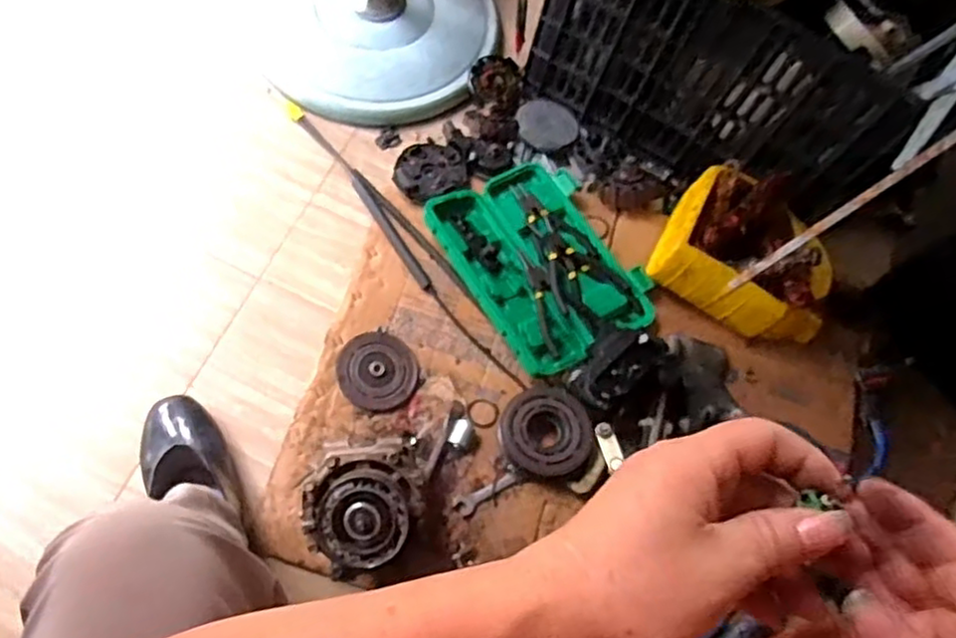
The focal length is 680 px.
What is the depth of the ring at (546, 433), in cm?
84.6
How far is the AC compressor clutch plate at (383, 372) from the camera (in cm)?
89.3
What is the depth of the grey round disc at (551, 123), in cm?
104.5
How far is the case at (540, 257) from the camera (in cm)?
94.0
